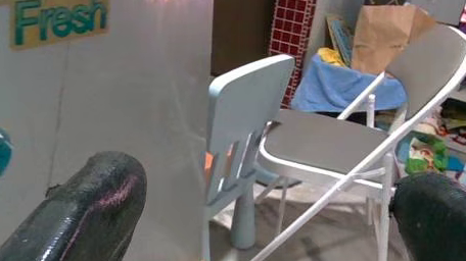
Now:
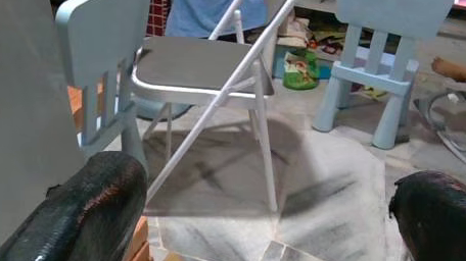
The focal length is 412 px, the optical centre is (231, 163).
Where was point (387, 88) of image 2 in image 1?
out of view
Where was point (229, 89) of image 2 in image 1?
[356, 175]
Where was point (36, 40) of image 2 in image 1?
[191, 113]
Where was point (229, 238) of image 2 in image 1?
out of view
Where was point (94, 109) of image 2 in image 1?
[220, 173]
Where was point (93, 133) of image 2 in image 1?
[214, 194]
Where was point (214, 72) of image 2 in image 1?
[341, 156]
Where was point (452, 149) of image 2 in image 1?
out of view
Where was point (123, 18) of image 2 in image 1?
[263, 93]
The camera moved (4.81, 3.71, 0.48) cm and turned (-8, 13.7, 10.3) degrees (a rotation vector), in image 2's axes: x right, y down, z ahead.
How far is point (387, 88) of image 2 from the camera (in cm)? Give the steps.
Match in image 1: out of view, so can't triangulate
Depth by eye ≈ 138.9 cm
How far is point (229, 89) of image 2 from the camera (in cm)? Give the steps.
Match in image 1: (356, 175)
Lens distortion: small
Without the rotation = (356, 175) rotated by (8, -13.7, -10.3) degrees = (250, 105)
Disparity in x = 250 − 229 = 21 px
Pixels from centre = 250 − 231 = 19 px
Depth = (focal length × move right − pixels from centre × move ahead) ÷ disparity = (412 × 4.81 − 19 × 0.48) ÷ 21 = (1981.72 − 9.12) ÷ 21 = 1972.6 ÷ 21 = 93.9 cm
